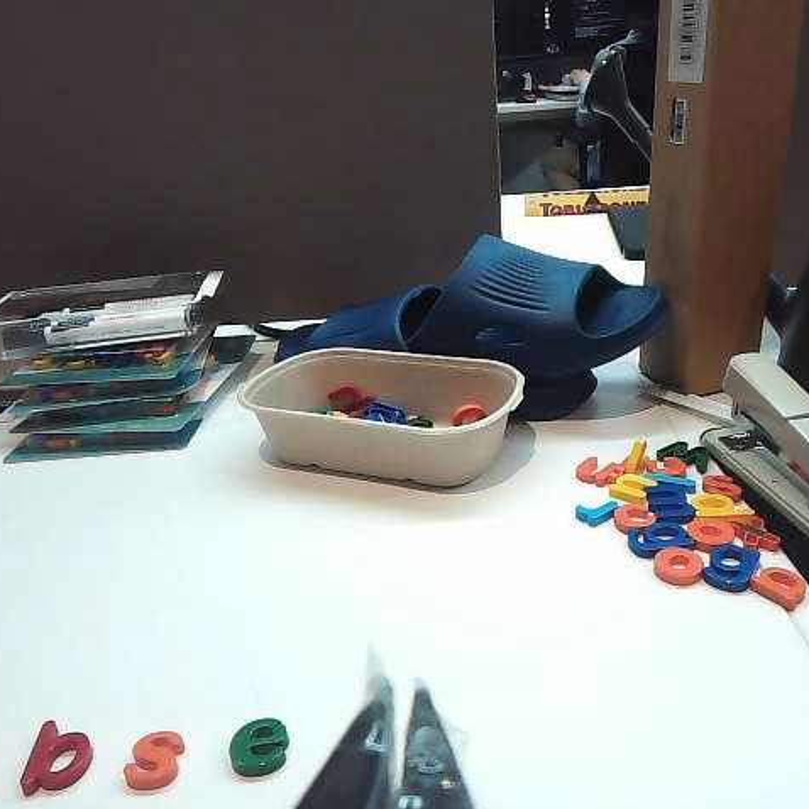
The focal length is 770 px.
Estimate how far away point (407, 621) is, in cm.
37.1
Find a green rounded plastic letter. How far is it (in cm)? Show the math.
Location: (258, 745)
Edge pixels: (229, 748), (286, 748)
Apparent span = 286 − 229 = 57 px
Physical span ≈ 2.2 cm
Depth = focal length × physical span / apparent span = 770 × 2.2 / 57 = 29.7 cm
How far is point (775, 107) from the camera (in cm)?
50.8
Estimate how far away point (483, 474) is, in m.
0.496
